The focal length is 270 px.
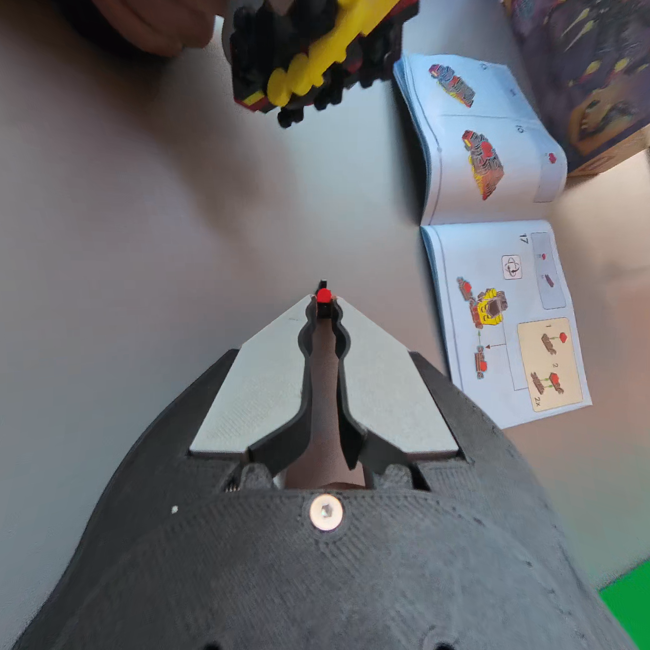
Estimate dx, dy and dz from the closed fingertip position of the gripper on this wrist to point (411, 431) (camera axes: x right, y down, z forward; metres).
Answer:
(0.022, 0.041, -0.084)

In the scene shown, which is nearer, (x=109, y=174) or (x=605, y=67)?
(x=109, y=174)

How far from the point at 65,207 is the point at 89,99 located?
0.061m

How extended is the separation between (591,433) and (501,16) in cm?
32.7

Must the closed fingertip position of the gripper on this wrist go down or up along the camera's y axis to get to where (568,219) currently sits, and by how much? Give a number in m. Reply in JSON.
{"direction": "up", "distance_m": 0.066}

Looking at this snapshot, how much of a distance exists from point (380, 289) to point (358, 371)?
89 mm

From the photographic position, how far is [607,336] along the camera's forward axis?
0.653 feet

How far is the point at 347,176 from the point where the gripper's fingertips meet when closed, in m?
0.083

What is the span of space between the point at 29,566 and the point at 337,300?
170 mm

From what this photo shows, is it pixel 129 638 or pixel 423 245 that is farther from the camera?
pixel 423 245

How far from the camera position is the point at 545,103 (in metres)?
0.210

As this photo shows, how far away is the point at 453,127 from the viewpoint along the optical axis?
17.0 centimetres

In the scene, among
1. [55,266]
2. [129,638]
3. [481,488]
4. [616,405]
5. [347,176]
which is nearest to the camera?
[129,638]

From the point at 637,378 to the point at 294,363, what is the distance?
0.868 feet

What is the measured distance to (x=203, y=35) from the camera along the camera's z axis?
0.134m

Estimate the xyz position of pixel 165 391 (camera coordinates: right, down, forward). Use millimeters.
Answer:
(-78, 32, 132)

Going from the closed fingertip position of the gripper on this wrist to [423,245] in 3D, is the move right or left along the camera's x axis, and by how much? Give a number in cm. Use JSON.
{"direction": "right", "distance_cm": 6.4}

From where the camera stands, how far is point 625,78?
0.168 metres

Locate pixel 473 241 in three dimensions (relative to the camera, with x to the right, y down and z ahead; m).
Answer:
(0.097, -0.054, 0.179)

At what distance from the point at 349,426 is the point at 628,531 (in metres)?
0.246

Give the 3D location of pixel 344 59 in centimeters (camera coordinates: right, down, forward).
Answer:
(0.5, -6.8, 7.0)

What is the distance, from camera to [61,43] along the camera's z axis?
14.3 centimetres

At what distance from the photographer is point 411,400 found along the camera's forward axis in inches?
3.03

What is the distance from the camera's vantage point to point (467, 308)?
17.2cm

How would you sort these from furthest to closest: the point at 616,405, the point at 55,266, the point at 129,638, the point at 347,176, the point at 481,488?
the point at 616,405 → the point at 347,176 → the point at 55,266 → the point at 481,488 → the point at 129,638

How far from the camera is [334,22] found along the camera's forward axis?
62 millimetres

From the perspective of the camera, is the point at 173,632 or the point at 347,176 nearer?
the point at 173,632
